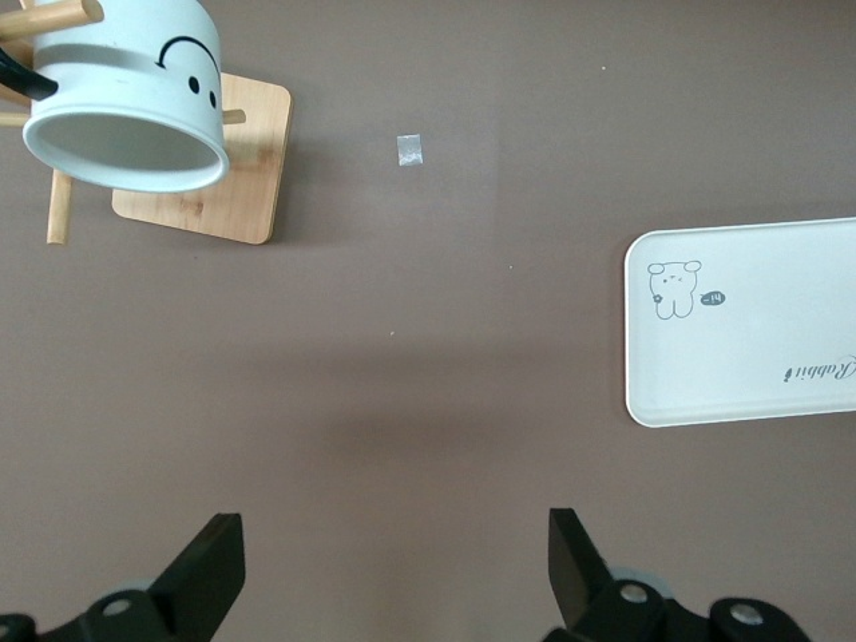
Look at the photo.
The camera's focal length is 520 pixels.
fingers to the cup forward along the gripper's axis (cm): 9.2
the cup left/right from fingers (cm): left 13.3
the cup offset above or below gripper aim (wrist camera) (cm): up 16.7
